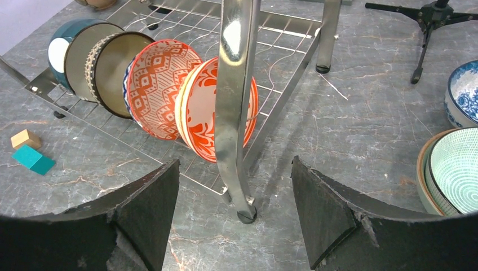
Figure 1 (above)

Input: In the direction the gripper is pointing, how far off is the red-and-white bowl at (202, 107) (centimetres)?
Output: Roughly 9 centimetres ahead of the tips.
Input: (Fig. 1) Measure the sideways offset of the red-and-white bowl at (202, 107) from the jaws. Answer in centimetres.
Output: Looks like 3 centimetres left.
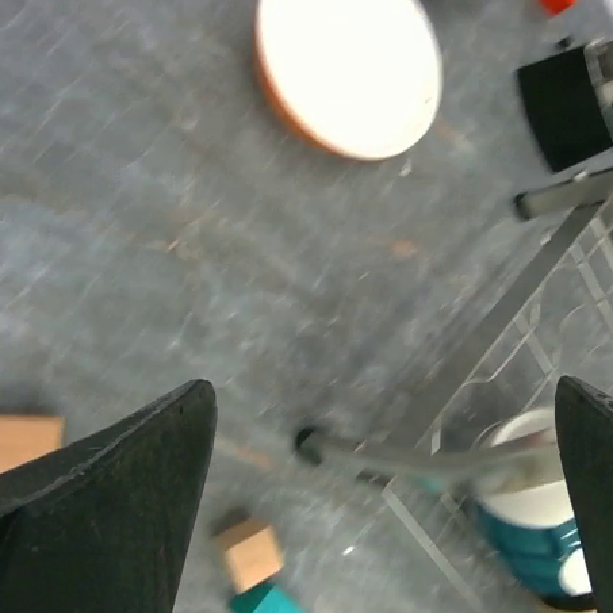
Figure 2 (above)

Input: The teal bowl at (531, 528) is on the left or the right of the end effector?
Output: Right, judging by the image.
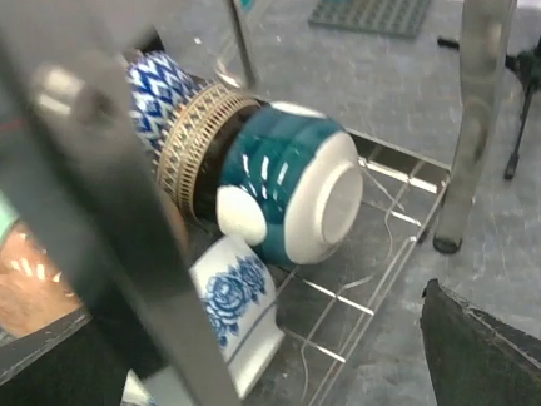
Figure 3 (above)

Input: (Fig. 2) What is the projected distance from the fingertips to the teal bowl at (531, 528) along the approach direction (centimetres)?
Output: 3 centimetres ahead.
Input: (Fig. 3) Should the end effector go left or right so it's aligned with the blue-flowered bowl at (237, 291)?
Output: Looks like left.
